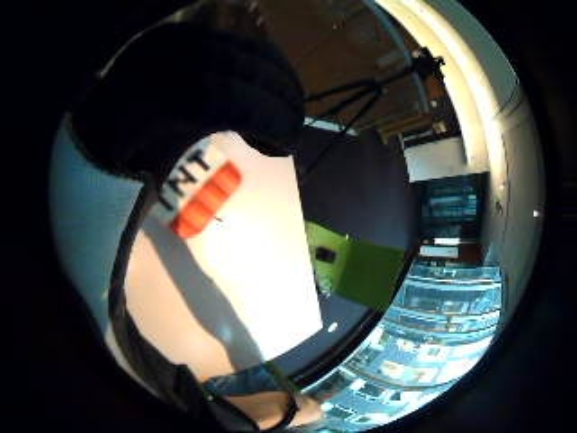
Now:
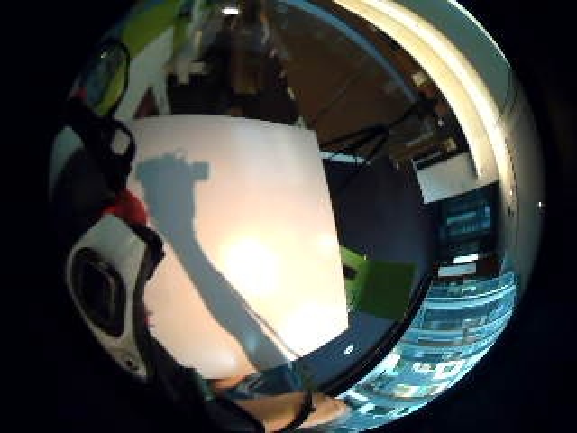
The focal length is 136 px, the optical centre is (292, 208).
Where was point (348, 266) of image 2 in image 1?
[327, 248]
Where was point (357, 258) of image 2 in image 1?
[338, 238]
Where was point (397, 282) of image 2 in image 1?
[381, 267]
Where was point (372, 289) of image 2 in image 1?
[352, 273]
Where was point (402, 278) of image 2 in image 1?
[387, 264]
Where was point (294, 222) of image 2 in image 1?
[230, 201]
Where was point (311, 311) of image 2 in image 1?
[267, 320]
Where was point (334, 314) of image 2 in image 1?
[302, 319]
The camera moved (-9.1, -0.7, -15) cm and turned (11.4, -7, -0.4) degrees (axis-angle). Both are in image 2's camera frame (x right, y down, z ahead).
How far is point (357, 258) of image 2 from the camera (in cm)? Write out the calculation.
Same point in image 1: (338, 238)
Lens distortion: too large to triangulate
Depth by eye ≈ 91.1 cm
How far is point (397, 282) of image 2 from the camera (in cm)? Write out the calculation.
Same point in image 1: (381, 267)
Lens distortion: too large to triangulate
Depth by eye ≈ 69.1 cm
